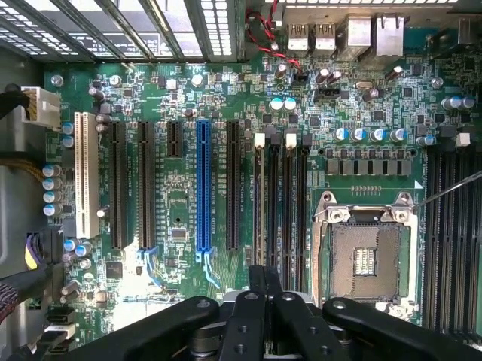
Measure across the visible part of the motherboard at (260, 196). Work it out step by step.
Physical size ≈ 26.8 cm
Opposite edges: (49, 205), (426, 190)
Size in pixels = √((426 - 49)² + (205 - 190)²) = 377 px
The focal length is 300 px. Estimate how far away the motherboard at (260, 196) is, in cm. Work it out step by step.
Distance = focal length × physical size / size in pixels = 300 × 26.8 / 377 = 21.3 cm
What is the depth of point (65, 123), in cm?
20.5
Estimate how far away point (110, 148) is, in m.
0.21
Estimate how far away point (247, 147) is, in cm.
21.2
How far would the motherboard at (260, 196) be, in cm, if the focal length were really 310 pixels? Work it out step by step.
Distance = focal length × physical size / size in pixels = 310 × 26.8 / 377 = 22.0 cm
